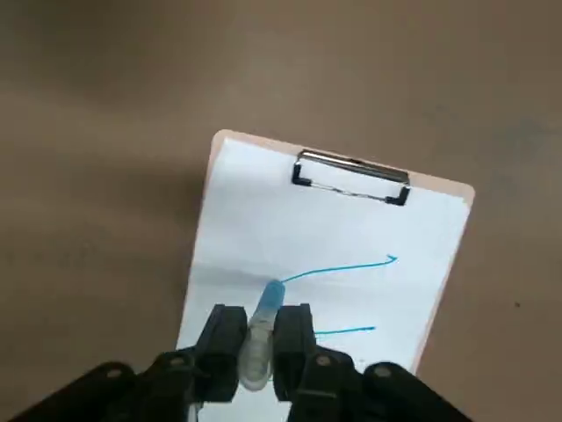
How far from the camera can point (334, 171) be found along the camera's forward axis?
26.4cm

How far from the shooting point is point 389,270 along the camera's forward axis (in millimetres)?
290

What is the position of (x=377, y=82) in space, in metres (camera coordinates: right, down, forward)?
(0.072, -0.102, 0.261)

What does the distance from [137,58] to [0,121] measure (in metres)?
0.10

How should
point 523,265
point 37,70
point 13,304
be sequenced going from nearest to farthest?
point 37,70 → point 13,304 → point 523,265

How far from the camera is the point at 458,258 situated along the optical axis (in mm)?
303

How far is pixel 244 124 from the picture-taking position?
25.5 cm

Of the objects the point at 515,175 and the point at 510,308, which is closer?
the point at 515,175

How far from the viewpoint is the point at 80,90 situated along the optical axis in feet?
0.77

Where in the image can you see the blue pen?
(269, 303)

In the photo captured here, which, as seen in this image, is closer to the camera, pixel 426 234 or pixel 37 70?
pixel 37 70

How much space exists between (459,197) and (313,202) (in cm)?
12.6

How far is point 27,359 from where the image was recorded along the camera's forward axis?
270 mm

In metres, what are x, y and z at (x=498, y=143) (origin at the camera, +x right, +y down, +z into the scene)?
(0.181, -0.060, 0.285)

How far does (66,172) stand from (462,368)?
1.274 feet

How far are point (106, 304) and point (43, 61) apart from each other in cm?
18.2

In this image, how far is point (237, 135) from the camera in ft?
0.83

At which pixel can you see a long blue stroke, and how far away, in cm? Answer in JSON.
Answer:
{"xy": [338, 268], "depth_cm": 28.4}

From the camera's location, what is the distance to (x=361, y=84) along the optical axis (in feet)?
0.85

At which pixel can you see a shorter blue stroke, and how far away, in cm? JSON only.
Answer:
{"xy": [344, 331], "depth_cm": 29.8}
